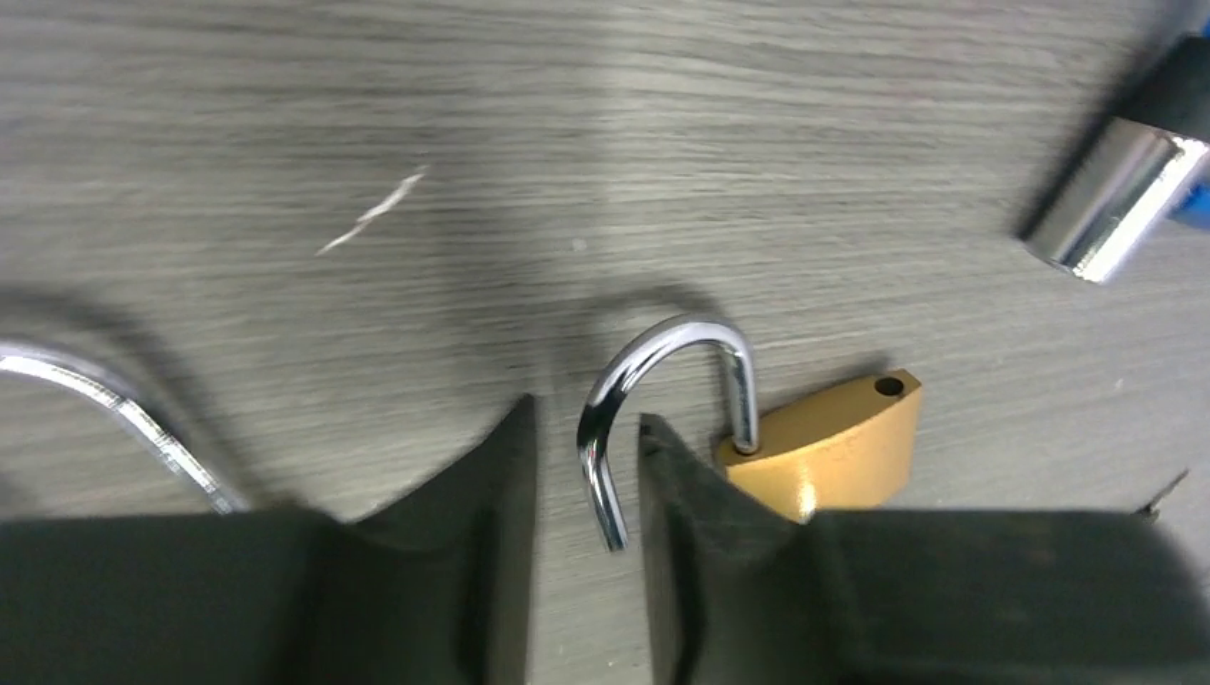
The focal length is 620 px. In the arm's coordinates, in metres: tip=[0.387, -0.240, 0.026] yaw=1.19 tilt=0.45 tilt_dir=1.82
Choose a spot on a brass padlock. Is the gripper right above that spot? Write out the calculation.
Brass padlock: at (812, 457)
Going straight down, the gripper lands at: (591, 420)
Error right in the image ≈ 0.066 m
Error up in the image ≈ -0.030 m
Image right, in the arm's axes = (cos(yaw), sin(yaw)) = (cos(1.19), sin(1.19)) = (0.372, 0.928)
Image up, in the arm's axes = (-sin(yaw), cos(yaw)) = (-0.928, 0.372)
Move = error right * image right + error up * image up = 0.066 * (0.372, 0.928) + (-0.030) * (-0.928, 0.372) = (0.052, 0.050) m
Target = tip + move = (0.387, -0.240) + (0.052, 0.050) = (0.439, -0.190) m
Length of the move = sqrt(0.052^2 + 0.050^2) = 0.072 m
Lined up (within 0.02 m)? 0.072 >= 0.02, so no
